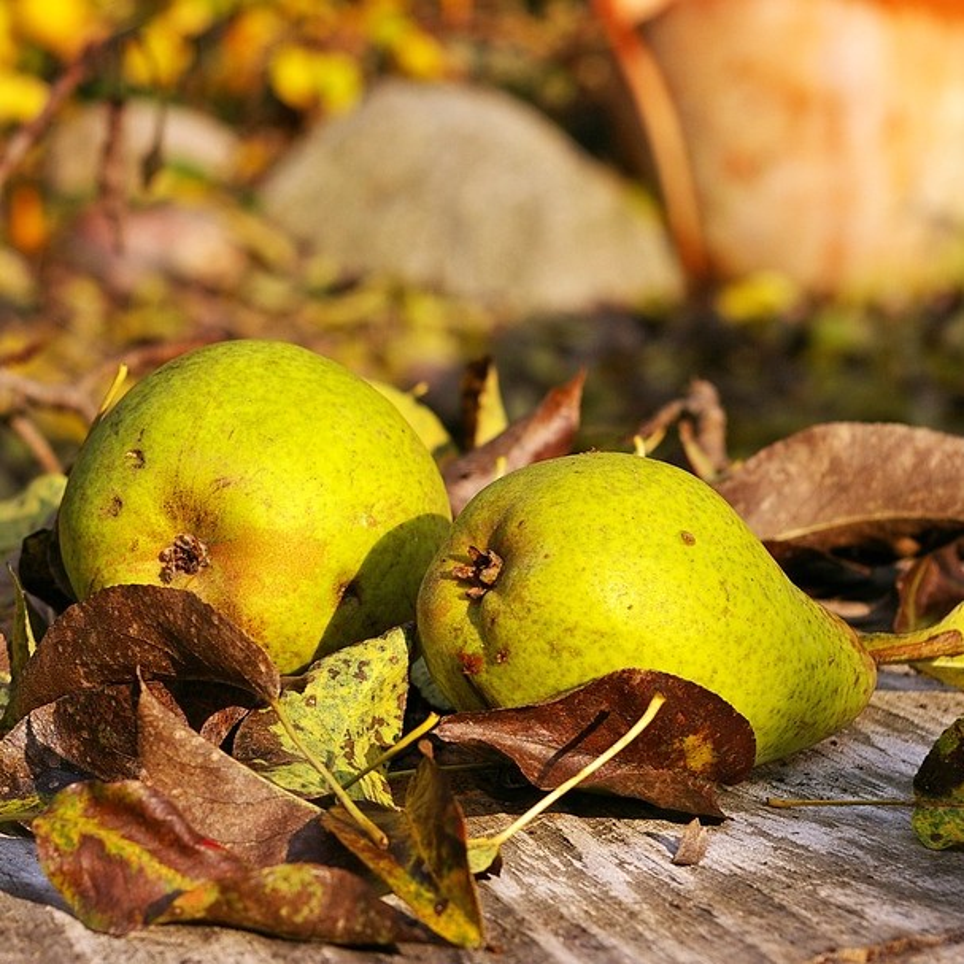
the gray rock located at x=470, y=202 or the green pear located at x=258, y=496 farther away: gray rock
point x=164, y=421 observed depth (m): 0.389
measured depth of the brown dry leaf located at x=192, y=875 (m): 0.328
camera depth of point x=678, y=588 (m): 0.363
